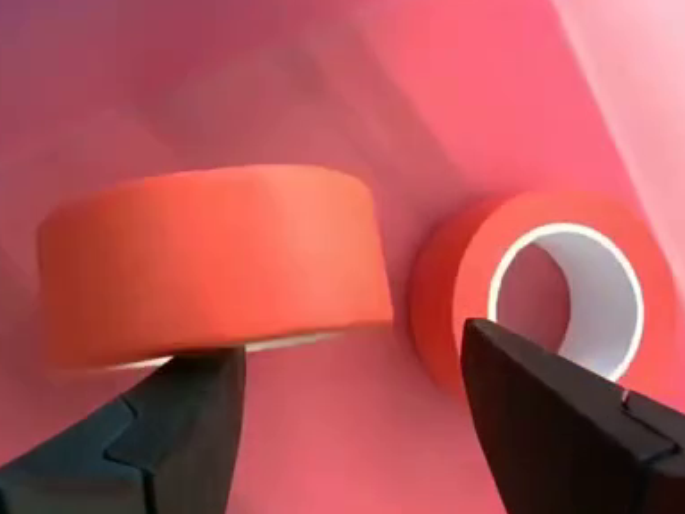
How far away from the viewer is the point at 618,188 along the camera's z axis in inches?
6.96

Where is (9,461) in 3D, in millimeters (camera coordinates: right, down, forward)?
(-78, 48, 131)

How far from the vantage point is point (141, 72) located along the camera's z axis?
0.140 m

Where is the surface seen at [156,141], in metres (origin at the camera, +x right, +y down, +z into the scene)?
(-0.046, -0.028, 0.141)

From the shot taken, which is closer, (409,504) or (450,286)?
(450,286)

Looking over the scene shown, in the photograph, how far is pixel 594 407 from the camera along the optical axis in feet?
0.237

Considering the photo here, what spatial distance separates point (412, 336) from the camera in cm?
15.9

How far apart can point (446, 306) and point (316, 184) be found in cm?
5.9

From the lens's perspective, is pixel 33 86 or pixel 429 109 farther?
pixel 429 109

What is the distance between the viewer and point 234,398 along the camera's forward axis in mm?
91

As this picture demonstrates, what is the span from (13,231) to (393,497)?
0.118 m

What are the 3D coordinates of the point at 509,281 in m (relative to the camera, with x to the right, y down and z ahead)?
(0.046, 0.007, 0.164)

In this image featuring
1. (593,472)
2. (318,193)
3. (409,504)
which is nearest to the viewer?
(593,472)

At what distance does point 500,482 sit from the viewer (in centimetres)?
9.3

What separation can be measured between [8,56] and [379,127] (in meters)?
0.093

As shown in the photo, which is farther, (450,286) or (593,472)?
(450,286)

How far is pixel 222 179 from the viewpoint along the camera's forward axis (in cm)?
8.3

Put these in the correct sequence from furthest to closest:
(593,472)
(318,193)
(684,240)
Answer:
(684,240)
(318,193)
(593,472)

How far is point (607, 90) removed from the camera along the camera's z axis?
177mm

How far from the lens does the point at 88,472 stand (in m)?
0.056
